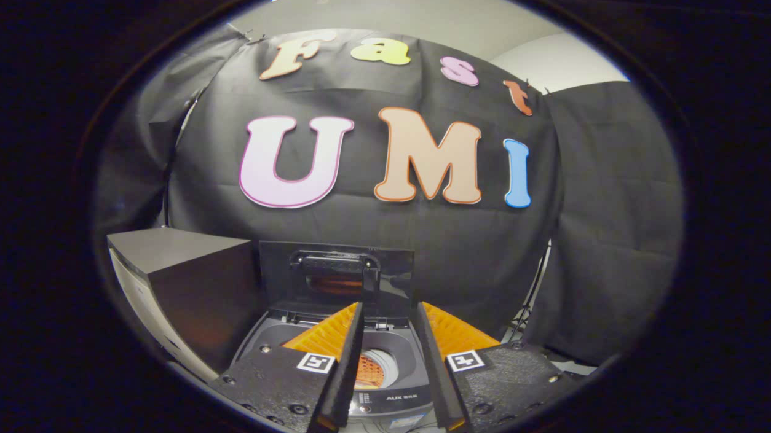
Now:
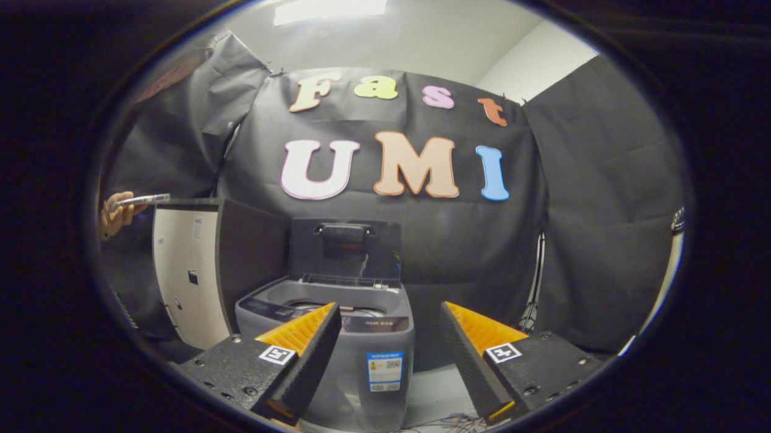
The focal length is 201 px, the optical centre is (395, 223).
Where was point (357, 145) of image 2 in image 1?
[350, 125]
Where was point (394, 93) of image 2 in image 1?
[405, 58]
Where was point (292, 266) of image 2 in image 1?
[270, 301]
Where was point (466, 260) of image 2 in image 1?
[478, 279]
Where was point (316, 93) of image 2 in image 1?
[299, 55]
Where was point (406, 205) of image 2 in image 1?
[415, 215]
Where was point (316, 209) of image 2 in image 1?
[292, 223]
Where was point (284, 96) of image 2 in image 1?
[257, 63]
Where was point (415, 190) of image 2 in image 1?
[430, 194]
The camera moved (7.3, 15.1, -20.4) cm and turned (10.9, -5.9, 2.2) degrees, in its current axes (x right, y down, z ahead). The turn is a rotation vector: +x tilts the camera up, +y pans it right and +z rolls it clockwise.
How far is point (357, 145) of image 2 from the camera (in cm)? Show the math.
Match in image 1: (350, 125)
Lens distortion: too large to triangulate
Estimated depth ~ 74.8 cm
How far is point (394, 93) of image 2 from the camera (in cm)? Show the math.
Match in image 1: (405, 58)
Lens distortion: too large to triangulate
Estimated depth ~ 83.4 cm
